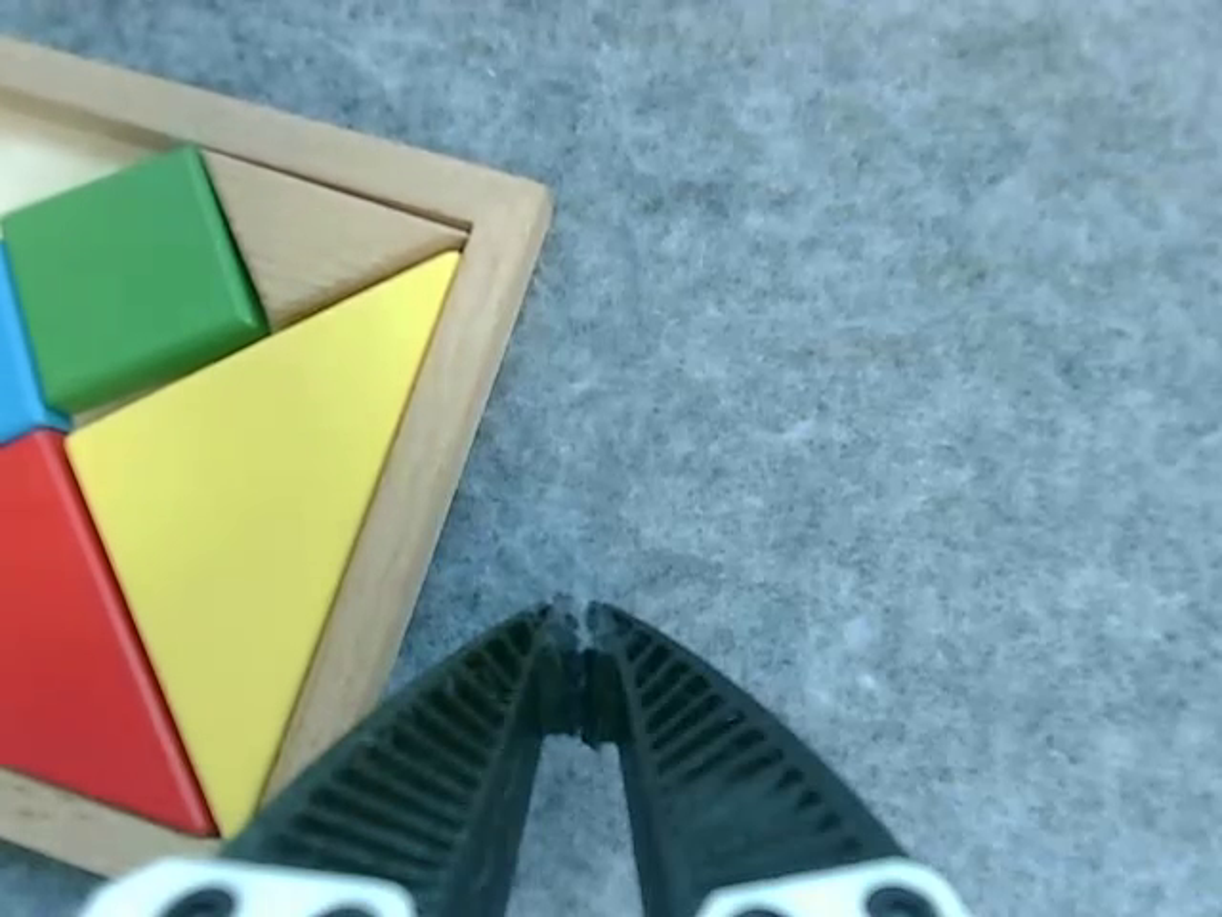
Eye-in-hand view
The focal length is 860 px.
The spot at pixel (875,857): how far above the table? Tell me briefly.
The spot at pixel (875,857) is 2.1in above the table.

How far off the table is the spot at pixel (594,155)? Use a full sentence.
Relative to the table, the height of the spot at pixel (594,155) is 0.0in.

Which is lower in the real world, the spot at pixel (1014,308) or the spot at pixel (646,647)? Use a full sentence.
Of the spot at pixel (1014,308) and the spot at pixel (646,647), the spot at pixel (1014,308) is lower.

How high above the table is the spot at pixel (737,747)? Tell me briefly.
The spot at pixel (737,747) is 1.6in above the table.

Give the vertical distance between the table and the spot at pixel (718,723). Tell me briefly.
The spot at pixel (718,723) is 1.4in above the table.

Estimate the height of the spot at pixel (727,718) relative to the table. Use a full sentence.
Relative to the table, the height of the spot at pixel (727,718) is 1.4in.

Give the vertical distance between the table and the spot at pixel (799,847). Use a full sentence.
Measured up from the table, the spot at pixel (799,847) is at 2.1in.

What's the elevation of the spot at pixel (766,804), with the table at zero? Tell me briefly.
The spot at pixel (766,804) is 1.9in above the table.

